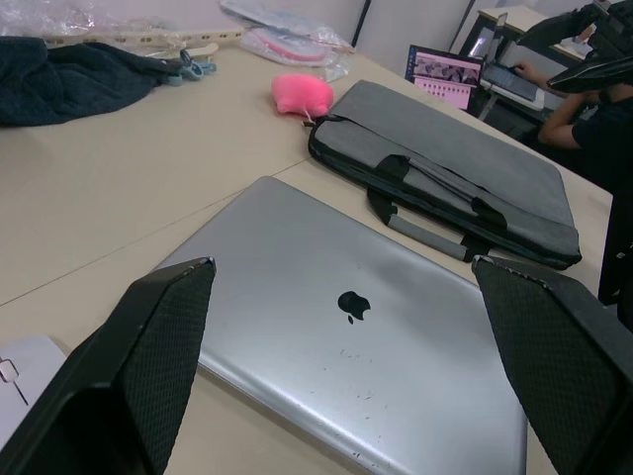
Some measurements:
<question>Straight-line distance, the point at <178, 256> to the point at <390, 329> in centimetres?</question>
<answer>Best guess: 19.4 centimetres.</answer>
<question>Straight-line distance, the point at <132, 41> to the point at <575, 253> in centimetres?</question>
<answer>Best guess: 61.5 centimetres.</answer>
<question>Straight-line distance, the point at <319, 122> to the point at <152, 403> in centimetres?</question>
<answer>Best guess: 48.1 centimetres.</answer>
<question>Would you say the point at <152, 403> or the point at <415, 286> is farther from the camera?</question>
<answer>The point at <415, 286>, I'd say.</answer>
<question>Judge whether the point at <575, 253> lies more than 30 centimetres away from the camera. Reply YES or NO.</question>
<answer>YES</answer>
